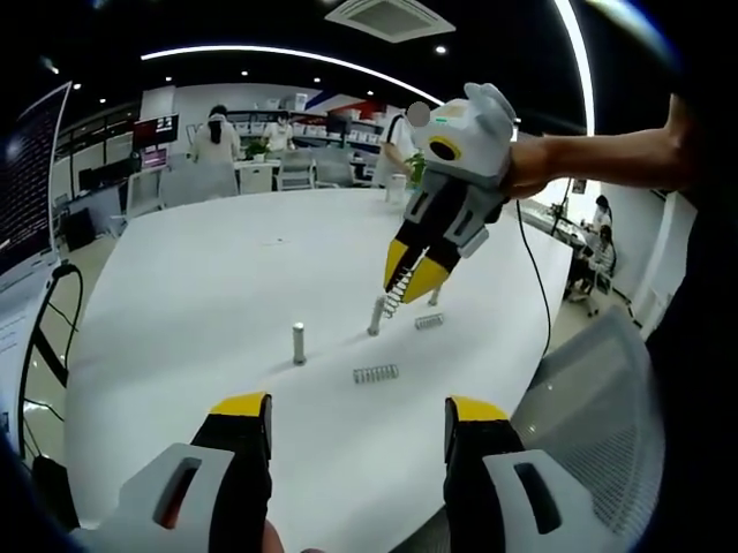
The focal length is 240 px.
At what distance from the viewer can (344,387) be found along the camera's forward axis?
0.26 m

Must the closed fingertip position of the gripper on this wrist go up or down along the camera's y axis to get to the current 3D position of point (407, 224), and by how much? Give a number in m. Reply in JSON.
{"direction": "up", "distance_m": 0.119}

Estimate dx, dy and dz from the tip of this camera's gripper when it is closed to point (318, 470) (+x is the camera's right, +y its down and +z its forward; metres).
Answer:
(-0.043, 0.105, 0.055)

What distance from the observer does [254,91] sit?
3.79 meters

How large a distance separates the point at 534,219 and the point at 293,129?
17.136 ft

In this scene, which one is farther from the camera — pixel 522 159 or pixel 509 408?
pixel 509 408

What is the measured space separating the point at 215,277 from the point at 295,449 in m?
0.35

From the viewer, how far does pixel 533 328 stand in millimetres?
397

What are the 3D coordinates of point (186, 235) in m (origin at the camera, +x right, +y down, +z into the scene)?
(-0.496, -0.146, 0.545)

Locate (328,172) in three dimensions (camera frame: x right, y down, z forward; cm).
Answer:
(-35.1, -116.3, 225.6)

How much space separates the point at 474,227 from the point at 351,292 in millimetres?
271

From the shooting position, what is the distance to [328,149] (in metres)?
2.32

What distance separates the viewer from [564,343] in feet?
0.98

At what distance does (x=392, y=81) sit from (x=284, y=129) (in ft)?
8.31

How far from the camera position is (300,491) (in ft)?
0.49

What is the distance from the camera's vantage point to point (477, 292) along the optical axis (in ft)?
1.61

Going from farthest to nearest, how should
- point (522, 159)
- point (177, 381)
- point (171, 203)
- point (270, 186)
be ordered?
point (270, 186) > point (171, 203) > point (177, 381) > point (522, 159)

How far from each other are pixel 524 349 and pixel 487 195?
300 millimetres

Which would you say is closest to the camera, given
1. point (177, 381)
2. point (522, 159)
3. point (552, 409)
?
point (522, 159)

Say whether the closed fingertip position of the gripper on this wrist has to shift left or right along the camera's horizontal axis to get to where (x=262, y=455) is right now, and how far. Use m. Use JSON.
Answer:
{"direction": "left", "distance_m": 0.037}

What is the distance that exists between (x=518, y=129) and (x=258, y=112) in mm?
6017

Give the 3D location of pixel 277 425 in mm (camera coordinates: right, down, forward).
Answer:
(-84, 136, 202)

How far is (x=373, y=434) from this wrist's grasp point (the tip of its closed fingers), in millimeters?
129

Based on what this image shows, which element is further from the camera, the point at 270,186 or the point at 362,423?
the point at 270,186

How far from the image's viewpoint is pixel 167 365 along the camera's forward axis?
0.726 ft

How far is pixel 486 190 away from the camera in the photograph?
179 millimetres

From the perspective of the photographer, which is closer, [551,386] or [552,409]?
[552,409]
